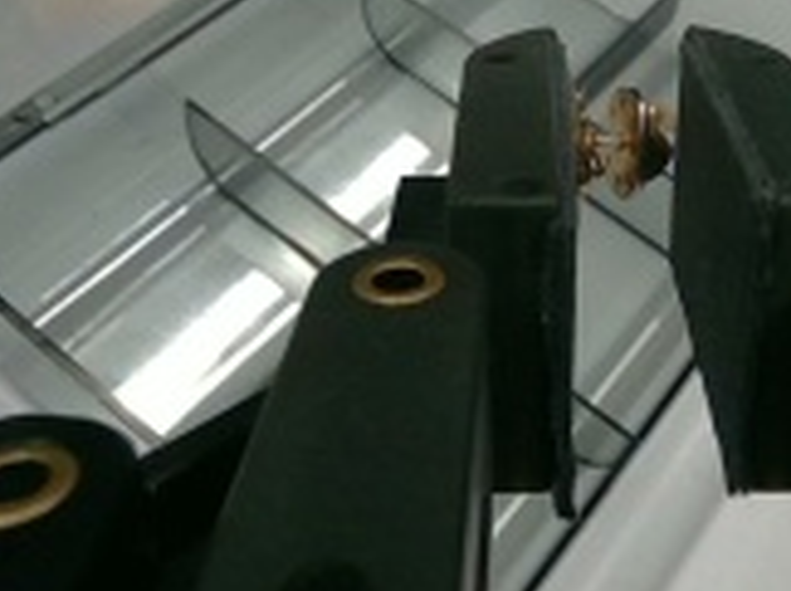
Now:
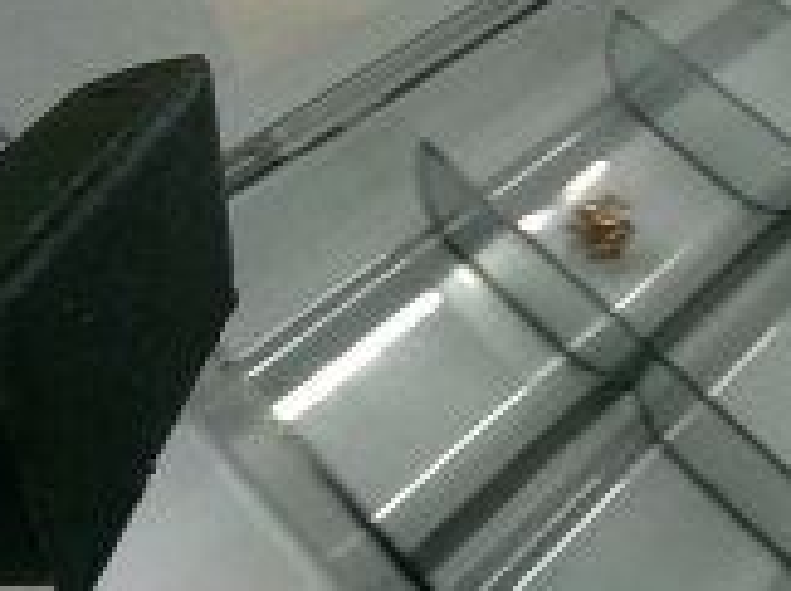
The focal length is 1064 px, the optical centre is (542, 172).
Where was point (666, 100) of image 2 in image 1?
[421, 49]
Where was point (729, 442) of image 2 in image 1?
hidden
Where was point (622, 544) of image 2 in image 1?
hidden
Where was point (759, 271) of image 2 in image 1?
hidden
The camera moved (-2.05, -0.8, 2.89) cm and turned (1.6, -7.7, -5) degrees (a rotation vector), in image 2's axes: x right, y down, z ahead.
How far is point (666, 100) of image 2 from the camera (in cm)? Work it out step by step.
Match in image 1: (421, 49)
Lens distortion: small
With the camera's turn undone = (421, 49) rotated by (-1.6, 7.7, 5) degrees = (574, 76)
Parallax in x = 574 - 666 = -92 px
Pixels from centre = 574 - 542 = 32 px
Depth = (focal length · move right - pixels from centre · move ahead) / parallax = (1064 · (-2.05) - 32 · 2.89) / (-92) = (-2181.2 - 92.48) / (-92) = -2273.68 / (-92) = 24.7 cm
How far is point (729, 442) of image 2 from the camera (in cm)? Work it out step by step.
Match in image 1: hidden, so can't triangulate
Estimated depth ≈ 18.4 cm
